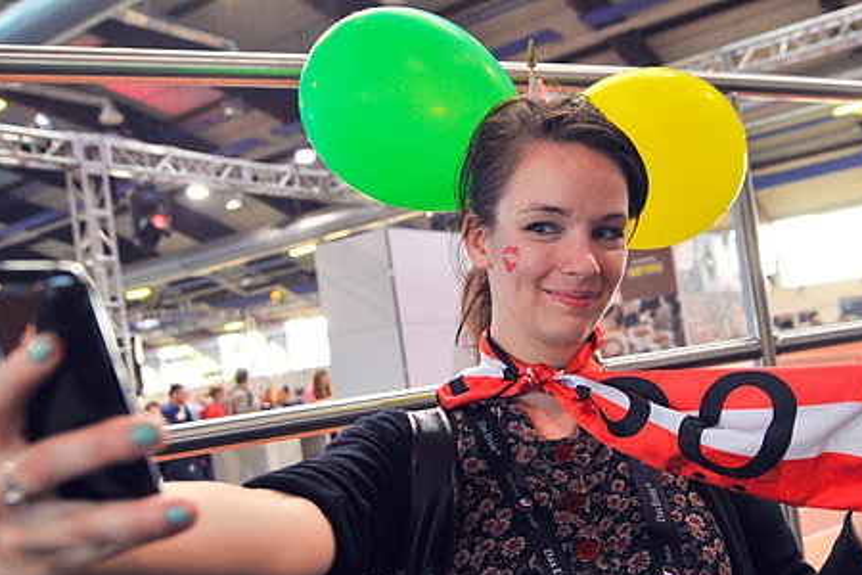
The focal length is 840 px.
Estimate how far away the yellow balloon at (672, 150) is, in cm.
113.5
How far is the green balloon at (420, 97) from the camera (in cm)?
102.5
